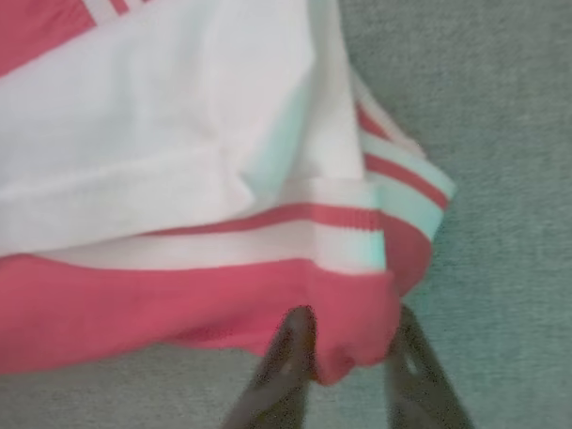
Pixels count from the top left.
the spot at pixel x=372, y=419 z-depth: 13.9 centimetres
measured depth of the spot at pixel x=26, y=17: 14.3 centimetres
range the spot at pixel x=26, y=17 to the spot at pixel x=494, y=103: 13.0 centimetres
